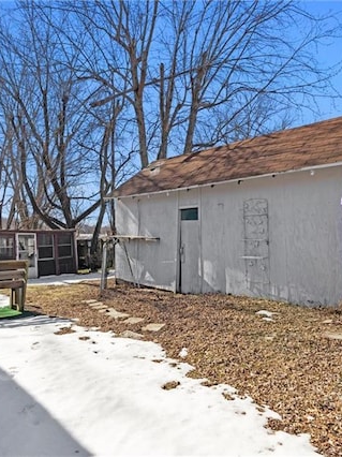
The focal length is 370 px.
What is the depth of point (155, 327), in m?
5.867
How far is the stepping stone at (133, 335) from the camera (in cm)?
544.1
